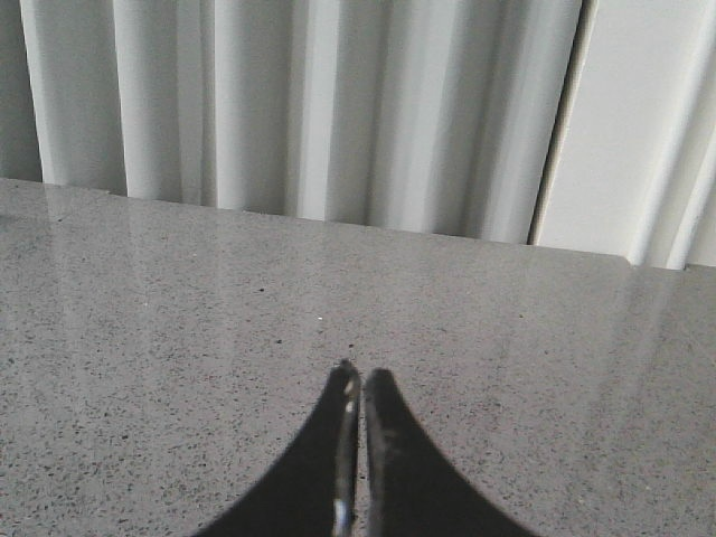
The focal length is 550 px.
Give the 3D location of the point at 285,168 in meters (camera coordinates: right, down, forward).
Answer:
(-0.102, -0.117, 0.731)

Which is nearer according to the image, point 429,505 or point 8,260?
point 429,505

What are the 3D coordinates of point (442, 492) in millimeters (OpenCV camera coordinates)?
(10, 30, 70)

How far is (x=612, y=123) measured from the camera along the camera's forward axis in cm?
63.3

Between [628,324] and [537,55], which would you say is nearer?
[628,324]

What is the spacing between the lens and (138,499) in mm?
301

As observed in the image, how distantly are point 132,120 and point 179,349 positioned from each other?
39.9 cm

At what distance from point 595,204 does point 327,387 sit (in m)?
0.65

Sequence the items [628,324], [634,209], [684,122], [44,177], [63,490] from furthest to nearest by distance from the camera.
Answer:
[44,177] > [634,209] > [684,122] > [628,324] > [63,490]

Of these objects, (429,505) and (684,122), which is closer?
(429,505)

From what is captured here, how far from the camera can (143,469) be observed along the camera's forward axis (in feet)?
1.05

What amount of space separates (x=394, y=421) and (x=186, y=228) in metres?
0.60

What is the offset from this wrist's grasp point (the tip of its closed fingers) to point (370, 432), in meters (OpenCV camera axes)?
(0.001, -0.003, -0.028)

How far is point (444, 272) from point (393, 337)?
0.515 ft

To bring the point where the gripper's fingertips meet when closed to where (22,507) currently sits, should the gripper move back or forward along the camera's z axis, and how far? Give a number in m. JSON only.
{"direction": "forward", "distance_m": 0.172}

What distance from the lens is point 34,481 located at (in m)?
0.30

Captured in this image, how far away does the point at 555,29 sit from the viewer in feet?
1.98

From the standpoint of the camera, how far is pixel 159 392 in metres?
0.38

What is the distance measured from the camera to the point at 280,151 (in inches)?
28.33

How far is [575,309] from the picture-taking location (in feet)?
1.81

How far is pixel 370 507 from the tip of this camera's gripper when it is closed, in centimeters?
2.8

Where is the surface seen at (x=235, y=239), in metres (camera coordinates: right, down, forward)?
(-0.147, -0.019, 0.634)

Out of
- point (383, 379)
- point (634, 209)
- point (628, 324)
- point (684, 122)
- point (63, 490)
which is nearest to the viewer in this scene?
point (383, 379)

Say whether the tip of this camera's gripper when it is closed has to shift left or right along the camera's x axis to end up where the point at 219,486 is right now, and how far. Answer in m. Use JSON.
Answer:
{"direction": "left", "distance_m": 0.082}

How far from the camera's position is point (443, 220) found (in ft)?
2.38

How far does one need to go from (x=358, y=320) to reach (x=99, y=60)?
1.585 ft

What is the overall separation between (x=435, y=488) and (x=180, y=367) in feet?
1.22
